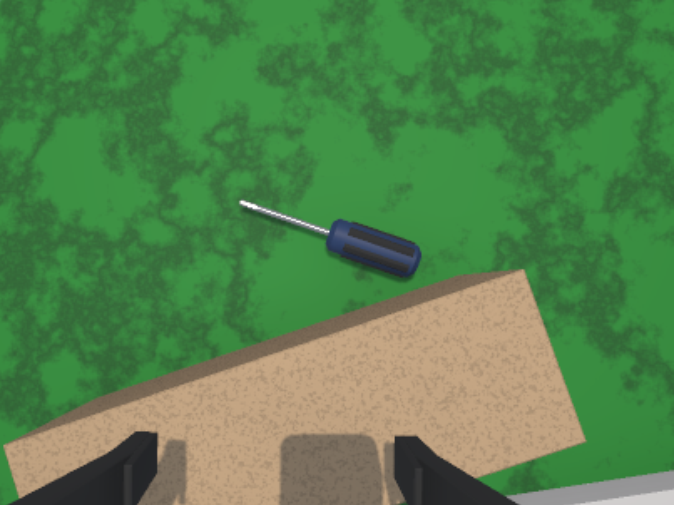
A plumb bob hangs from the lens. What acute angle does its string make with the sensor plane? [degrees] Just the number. 85
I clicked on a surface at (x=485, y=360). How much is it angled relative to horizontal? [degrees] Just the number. 0
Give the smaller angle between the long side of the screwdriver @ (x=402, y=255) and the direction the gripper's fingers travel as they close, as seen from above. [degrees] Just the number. 18
